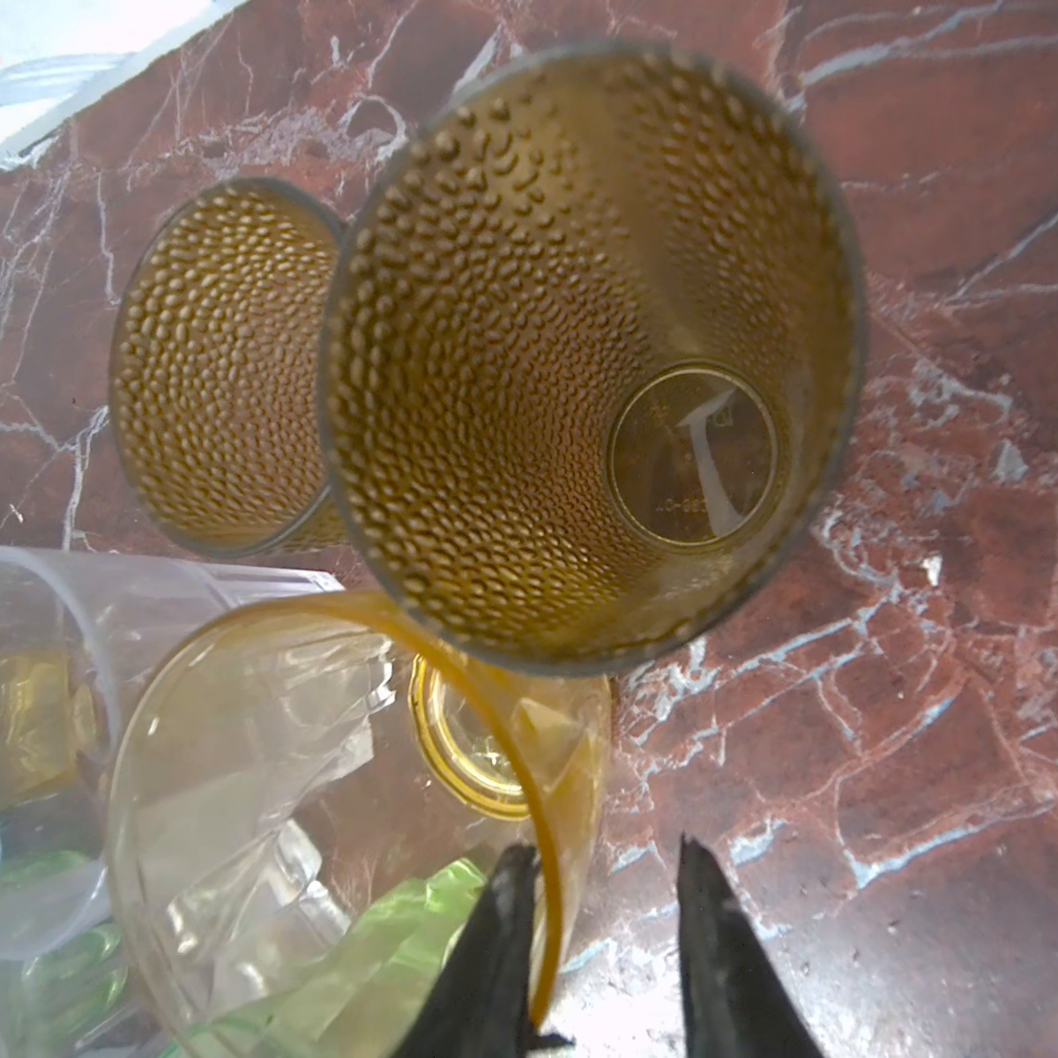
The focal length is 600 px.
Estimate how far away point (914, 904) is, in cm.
15.0
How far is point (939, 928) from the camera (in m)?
0.148
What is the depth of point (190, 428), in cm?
14.3
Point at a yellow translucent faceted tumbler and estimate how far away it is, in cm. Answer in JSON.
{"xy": [219, 321], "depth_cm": 14.2}
